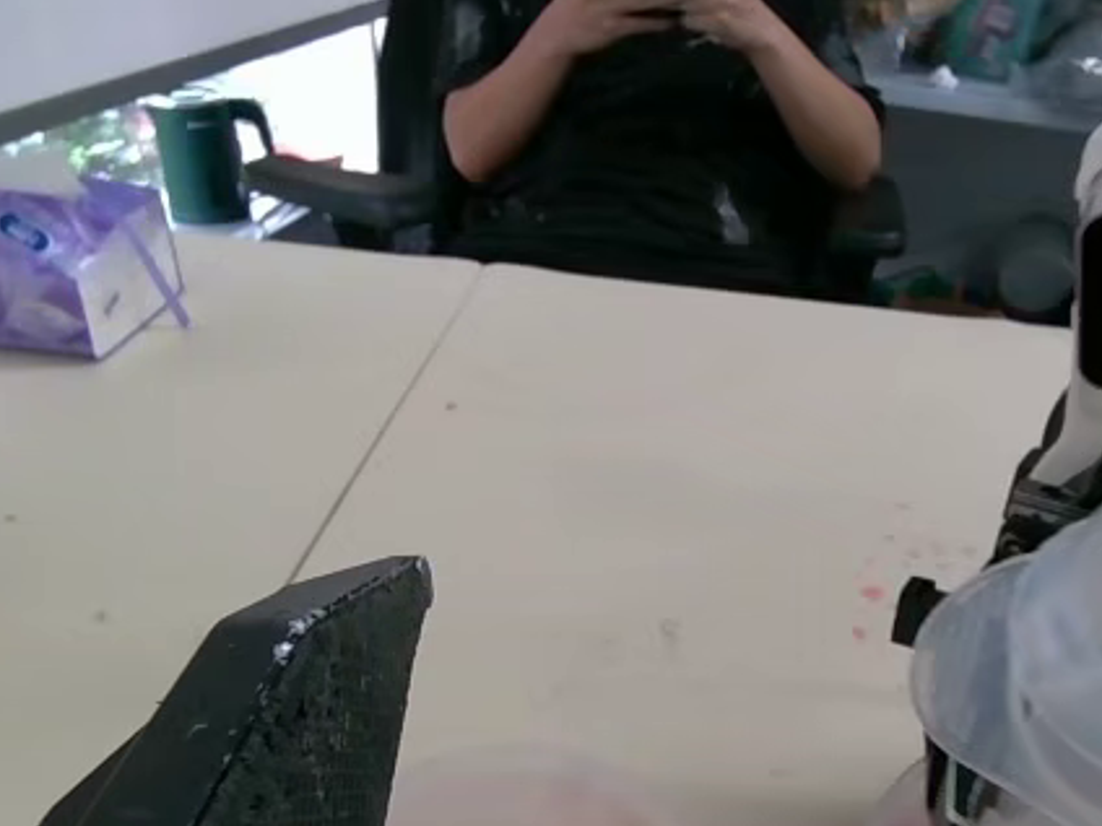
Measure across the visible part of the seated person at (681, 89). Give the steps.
Physical size ≈ 45.2 cm
Opposite edges: (437, 82), (876, 95)
Apparent size = √((876 - 437)² + (95 - 82)²) = 439 px
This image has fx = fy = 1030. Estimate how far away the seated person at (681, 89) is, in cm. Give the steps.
Depth = focal length · physical size / apparent size = 1030 · 45.2 / 439 = 106.1 cm
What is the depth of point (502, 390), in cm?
52.6
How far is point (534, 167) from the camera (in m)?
1.07
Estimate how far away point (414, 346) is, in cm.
55.7
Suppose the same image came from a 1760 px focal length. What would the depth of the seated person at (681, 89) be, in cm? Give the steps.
Depth = focal length · physical size / apparent size = 1760 · 45.2 / 439 = 181.2 cm
